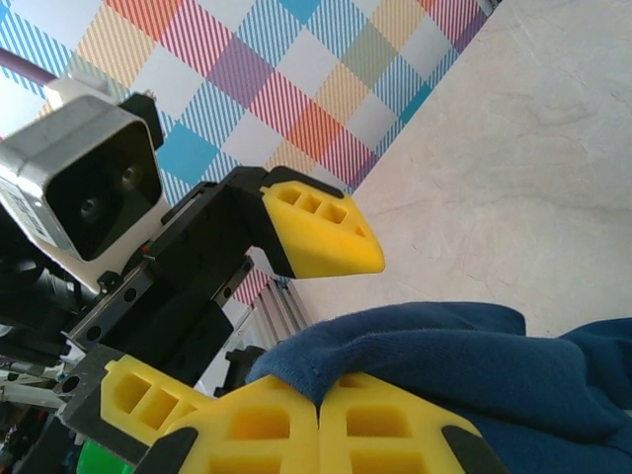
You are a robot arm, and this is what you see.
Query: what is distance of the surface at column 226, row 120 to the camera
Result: Its depth is about 27.2 in.
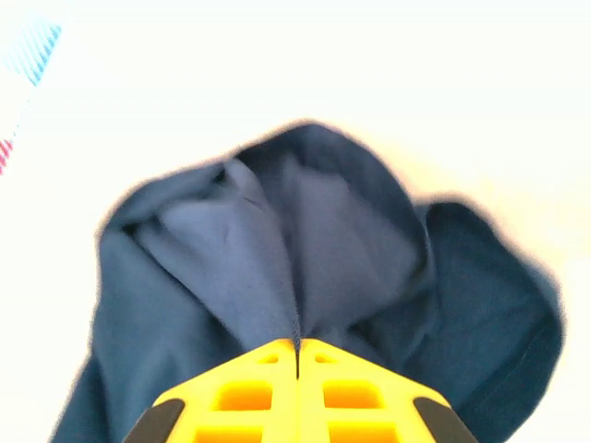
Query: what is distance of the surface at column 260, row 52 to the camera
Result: Its depth is about 10.7 in.
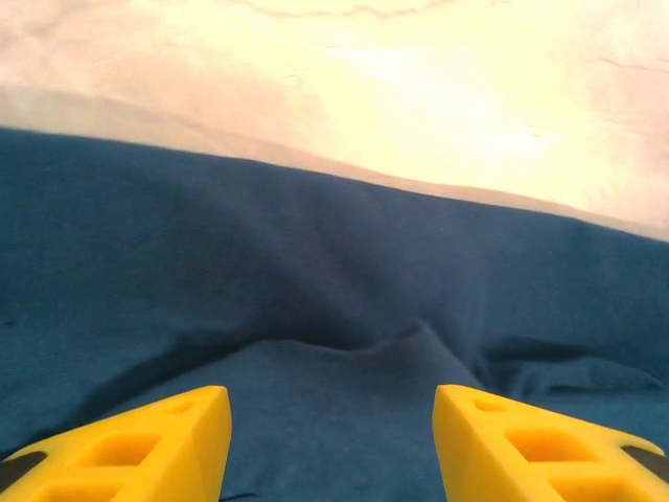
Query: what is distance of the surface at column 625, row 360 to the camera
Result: Its depth is about 8.2 in.
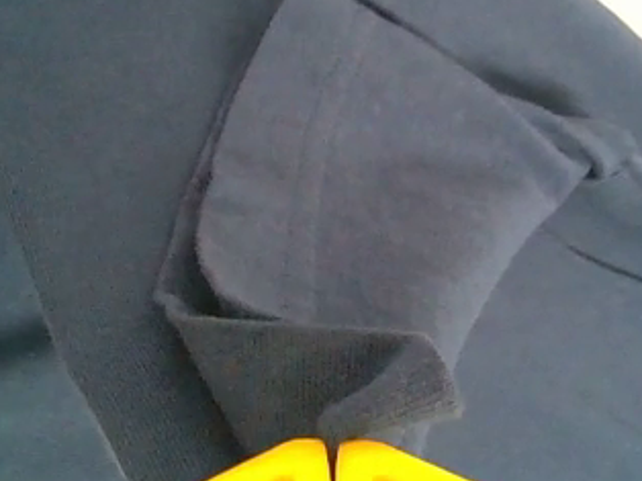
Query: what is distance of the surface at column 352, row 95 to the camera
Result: Its depth is about 8.2 in.
